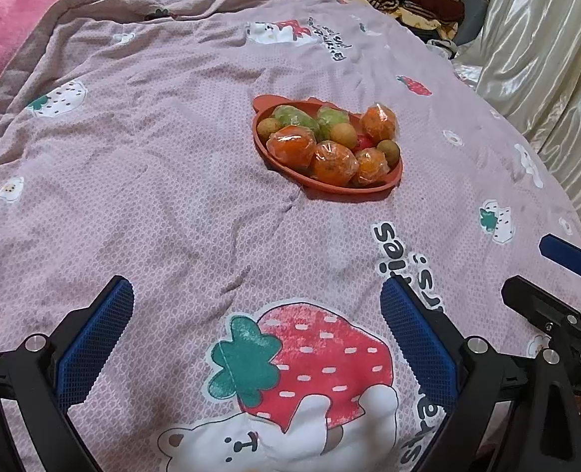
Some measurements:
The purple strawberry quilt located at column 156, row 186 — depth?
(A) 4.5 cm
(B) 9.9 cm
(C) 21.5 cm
C
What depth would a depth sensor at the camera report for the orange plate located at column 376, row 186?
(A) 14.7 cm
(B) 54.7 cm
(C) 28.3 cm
C
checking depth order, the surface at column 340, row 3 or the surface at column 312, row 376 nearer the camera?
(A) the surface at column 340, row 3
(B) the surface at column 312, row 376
B
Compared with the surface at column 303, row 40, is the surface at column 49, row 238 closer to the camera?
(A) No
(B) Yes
B
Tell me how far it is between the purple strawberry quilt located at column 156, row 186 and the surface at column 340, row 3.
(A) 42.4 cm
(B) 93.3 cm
B
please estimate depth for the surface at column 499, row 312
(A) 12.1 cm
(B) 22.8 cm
B
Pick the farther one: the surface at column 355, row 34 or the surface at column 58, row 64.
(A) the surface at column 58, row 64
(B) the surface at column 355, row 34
B
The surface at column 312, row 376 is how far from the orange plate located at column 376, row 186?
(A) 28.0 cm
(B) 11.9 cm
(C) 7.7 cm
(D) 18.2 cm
D
